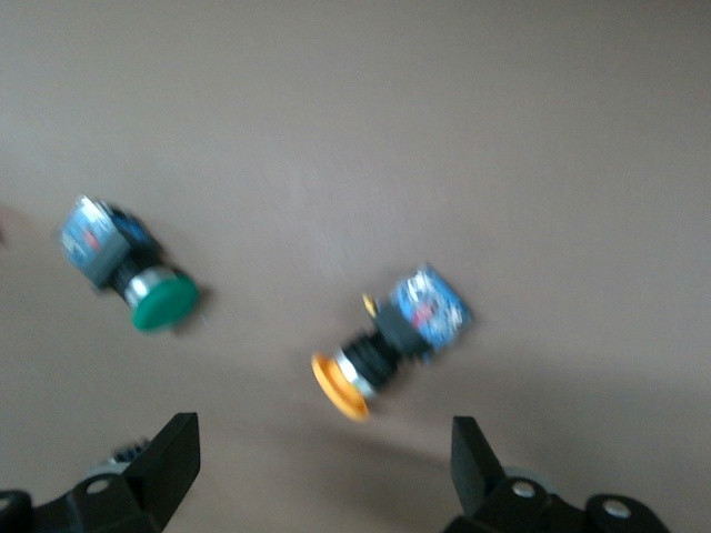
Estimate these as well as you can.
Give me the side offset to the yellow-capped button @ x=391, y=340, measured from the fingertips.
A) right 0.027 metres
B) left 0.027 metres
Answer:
A
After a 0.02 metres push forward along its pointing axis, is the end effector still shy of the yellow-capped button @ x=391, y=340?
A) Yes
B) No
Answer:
A
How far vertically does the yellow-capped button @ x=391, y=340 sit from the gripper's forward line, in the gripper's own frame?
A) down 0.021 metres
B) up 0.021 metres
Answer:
B
